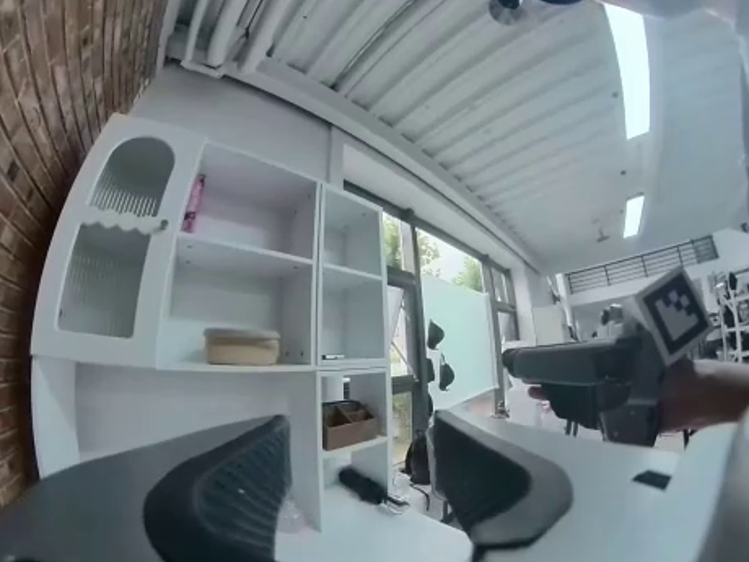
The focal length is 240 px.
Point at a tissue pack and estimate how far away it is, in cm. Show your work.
Pixel: (245, 347)
Edge pixels: (205, 346), (279, 346)
Size in the image = 279 - 205 = 74 px
Physical size ≈ 19.6 cm
Depth = focal length · physical size / size in the image = 240 · 19.6 / 74 = 63.6 cm
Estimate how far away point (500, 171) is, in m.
2.036
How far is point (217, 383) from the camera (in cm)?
76.6
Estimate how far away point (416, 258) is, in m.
2.071
